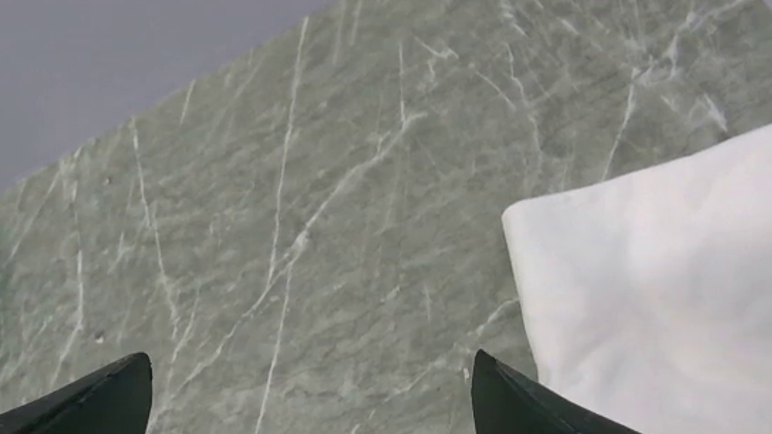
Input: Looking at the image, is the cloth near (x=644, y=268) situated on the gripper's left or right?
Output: right
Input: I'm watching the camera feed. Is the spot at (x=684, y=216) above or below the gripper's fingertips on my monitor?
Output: above
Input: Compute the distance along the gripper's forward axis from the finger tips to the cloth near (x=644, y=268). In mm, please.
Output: 137
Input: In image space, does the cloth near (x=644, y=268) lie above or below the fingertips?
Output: above
